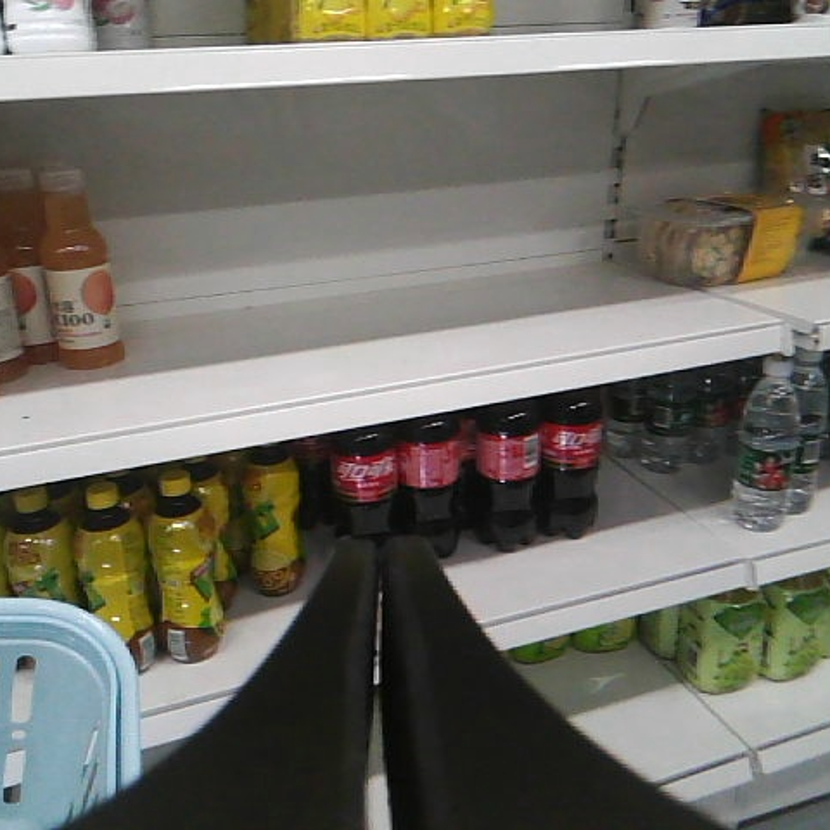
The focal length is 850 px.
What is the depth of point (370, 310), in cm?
102.9
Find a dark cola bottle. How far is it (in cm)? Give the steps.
Location: (569, 431)
Opposite edges: (541, 461), (596, 463)
Size in the image = √((596 − 541)² + (463 − 461)²) = 55 px
True size ≈ 6.8 cm
Distance = focal length × true size / size in the image = 850 × 6.8 / 55 = 105.1 cm
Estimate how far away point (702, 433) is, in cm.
124.6
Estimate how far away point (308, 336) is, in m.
0.950
